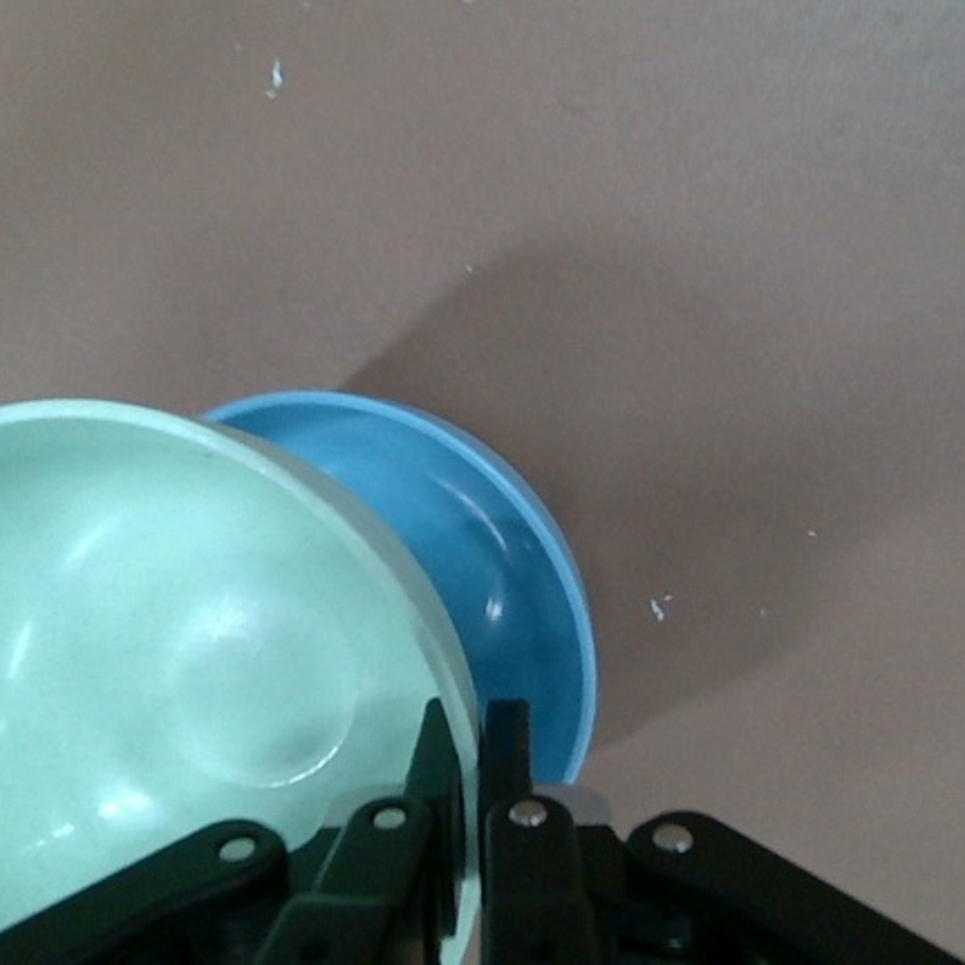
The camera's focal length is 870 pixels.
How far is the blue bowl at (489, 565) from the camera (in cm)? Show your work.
Real size ≈ 9.9 cm
Edges: (314, 391), (597, 703)
Size in the image = √((597 - 314)² + (703 - 391)²) = 421 px
Depth = focal length · real size / size in the image = 870 · 9.9 / 421 = 20.5 cm
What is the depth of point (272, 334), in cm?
24.7
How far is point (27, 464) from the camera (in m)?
0.15
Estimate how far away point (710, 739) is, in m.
0.24
